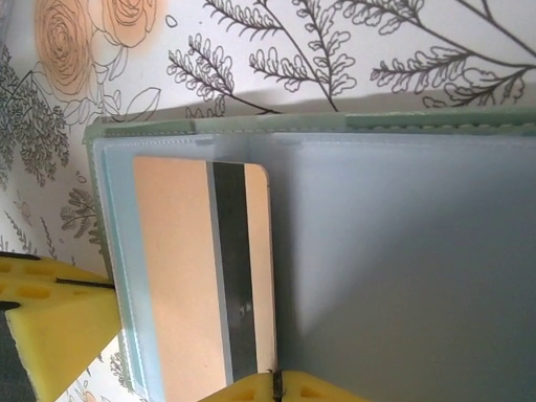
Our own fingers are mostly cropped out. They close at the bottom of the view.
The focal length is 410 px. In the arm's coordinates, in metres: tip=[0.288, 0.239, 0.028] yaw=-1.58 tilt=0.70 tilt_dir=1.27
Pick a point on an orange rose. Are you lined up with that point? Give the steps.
Orange rose: pixel (63, 30)
Spot straight below the gripper: (308, 368)
Error right in the image: about -0.102 m
Error up in the image: about 0.093 m
Image right, in the arm's axes = (cos(yaw), sin(yaw)) = (cos(-1.58), sin(-1.58)) = (-0.009, -1.000)
Image up, in the arm's axes = (-sin(yaw), cos(yaw)) = (1.000, -0.009)
Move = error right * image right + error up * image up = -0.102 * (-0.009, -1.000) + 0.093 * (1.000, -0.009) = (0.094, 0.101) m
New position = tip + move = (0.288, 0.239) + (0.094, 0.101) = (0.382, 0.340) m
Distance to move = sqrt(0.094^2 + 0.101^2) = 0.138 m
Lined up (within 0.02 m)? 0.138 >= 0.02, so no
